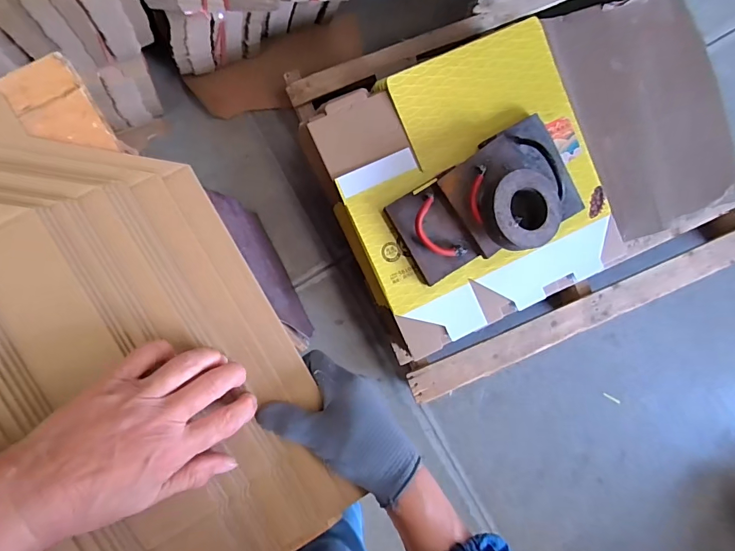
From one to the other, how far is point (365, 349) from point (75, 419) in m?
0.897

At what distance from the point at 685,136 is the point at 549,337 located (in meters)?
0.606

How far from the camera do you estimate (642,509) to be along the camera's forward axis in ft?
4.237

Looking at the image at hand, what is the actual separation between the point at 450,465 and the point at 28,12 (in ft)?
4.441

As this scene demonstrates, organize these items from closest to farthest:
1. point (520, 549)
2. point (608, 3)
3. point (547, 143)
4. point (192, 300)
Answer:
point (192, 300)
point (547, 143)
point (608, 3)
point (520, 549)

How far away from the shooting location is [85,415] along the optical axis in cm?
25.6

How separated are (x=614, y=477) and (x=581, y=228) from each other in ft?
2.784

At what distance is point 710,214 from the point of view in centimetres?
108.8

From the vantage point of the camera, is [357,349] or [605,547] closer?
[357,349]

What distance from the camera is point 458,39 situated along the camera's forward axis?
982 mm

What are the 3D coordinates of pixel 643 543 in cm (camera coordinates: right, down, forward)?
(85.7, 83.2, 129.0)

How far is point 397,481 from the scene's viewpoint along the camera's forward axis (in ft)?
1.027

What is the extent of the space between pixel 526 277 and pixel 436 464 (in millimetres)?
622

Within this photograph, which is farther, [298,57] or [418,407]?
[418,407]

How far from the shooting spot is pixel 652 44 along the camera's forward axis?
3.225ft

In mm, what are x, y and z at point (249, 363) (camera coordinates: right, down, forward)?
(-97, 72, 336)

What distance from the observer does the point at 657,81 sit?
39.24 inches

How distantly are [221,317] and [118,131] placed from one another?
922 mm

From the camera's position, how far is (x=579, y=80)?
3.493 ft

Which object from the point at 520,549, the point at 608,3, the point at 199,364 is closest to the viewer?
the point at 199,364

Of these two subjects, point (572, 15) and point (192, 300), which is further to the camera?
point (572, 15)

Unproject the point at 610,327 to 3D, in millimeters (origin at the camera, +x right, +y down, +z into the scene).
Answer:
(745, 159, 1258)

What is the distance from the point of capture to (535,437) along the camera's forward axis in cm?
122.6
